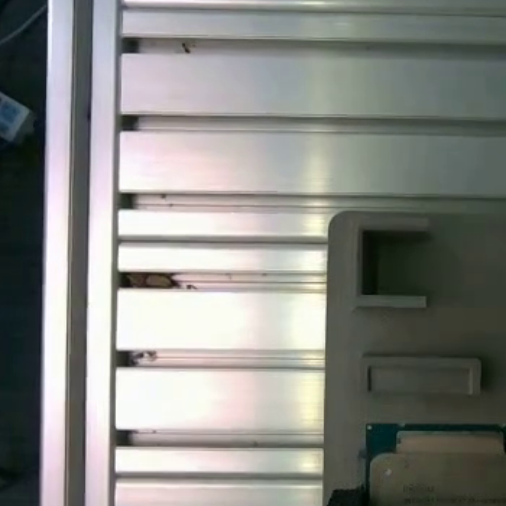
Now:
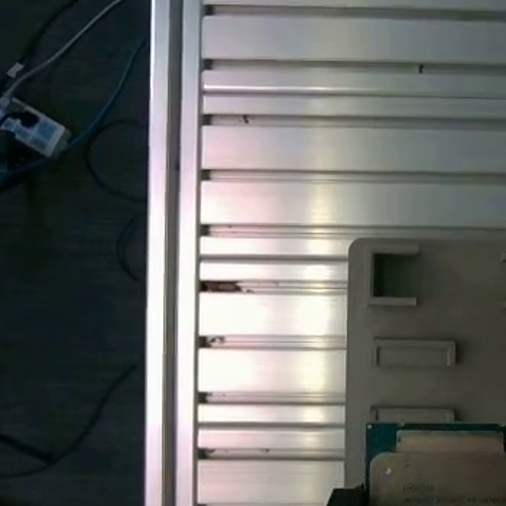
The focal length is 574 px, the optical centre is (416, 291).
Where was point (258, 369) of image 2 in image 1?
[203, 397]
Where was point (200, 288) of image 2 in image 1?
[119, 282]
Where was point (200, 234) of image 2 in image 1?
[119, 207]
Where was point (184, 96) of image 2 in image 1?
[96, 12]
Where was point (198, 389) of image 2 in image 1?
[117, 425]
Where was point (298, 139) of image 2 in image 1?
[259, 73]
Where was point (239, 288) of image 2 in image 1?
[176, 283]
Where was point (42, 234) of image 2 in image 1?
[4, 228]
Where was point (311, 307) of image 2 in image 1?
[278, 310]
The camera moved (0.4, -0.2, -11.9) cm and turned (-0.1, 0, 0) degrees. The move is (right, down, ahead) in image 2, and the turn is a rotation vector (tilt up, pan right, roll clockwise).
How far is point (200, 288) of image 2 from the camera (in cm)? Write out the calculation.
In image 1: (119, 282)
Lens distortion: small
Corrected for the turn = (119, 282) rotated by (0.1, 0, 0) degrees = (119, 281)
Parallax in x = 119 - 200 = -81 px
Pixels from centre = 119 - 416 = -297 px
Depth = (focal length * move right - pixels from centre * move ahead) / parallax = (574 * 0.4 - (-297) * (-11.9)) / (-81) = (229.6 - 3534.3) / (-81) = -3304.7 / (-81) = 40.8 cm
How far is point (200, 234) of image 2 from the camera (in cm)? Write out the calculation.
In image 1: (119, 207)
Lens distortion: small
Corrected for the turn = (119, 207) rotated by (0.1, 0, 0) degrees = (119, 206)
Parallax in x = 119 - 200 = -81 px
Pixels from centre = 119 - 416 = -297 px
Depth = (focal length * move right - pixels from centre * move ahead) / parallax = (574 * 0.4 - (-297) * (-11.9)) / (-81) = (229.6 - 3534.3) / (-81) = -3304.7 / (-81) = 40.8 cm
